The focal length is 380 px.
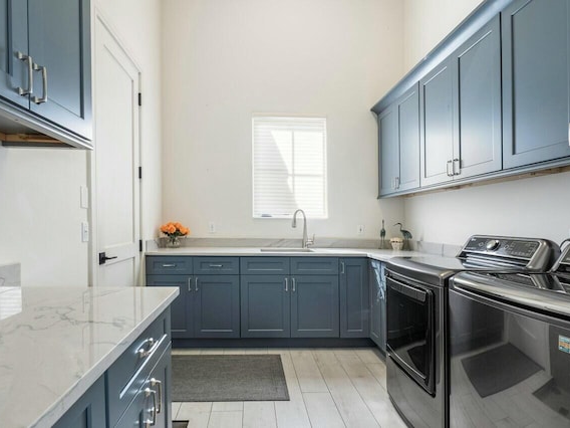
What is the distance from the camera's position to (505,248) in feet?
6.94

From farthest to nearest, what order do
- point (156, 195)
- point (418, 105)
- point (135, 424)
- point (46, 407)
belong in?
point (156, 195)
point (418, 105)
point (135, 424)
point (46, 407)

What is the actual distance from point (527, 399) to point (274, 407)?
1584mm

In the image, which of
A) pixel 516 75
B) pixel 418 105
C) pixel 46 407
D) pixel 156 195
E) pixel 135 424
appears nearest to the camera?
pixel 46 407

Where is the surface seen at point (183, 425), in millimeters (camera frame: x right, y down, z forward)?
(-588, 1222, 2204)

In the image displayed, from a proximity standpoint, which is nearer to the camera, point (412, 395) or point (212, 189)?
point (412, 395)

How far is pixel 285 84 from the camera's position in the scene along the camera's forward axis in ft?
13.4

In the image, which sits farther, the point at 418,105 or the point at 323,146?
the point at 323,146

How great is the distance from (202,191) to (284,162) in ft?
3.08

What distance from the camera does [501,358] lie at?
1.38m

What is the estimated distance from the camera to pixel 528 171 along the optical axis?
189 cm

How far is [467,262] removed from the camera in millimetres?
2207

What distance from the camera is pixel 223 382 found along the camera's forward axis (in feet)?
9.09

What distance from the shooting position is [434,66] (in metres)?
2.81

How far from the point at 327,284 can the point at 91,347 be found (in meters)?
2.73

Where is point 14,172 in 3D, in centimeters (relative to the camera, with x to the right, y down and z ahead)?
(-115, -18, 164)

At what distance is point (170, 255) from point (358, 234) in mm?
1963

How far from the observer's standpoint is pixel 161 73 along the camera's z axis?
13.1 ft

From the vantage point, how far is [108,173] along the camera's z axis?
264cm

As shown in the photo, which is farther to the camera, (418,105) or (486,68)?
(418,105)

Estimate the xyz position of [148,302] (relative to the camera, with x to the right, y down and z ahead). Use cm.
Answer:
(-49, 32, 137)

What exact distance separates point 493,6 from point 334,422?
2.54 meters

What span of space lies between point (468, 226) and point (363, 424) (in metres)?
1.63
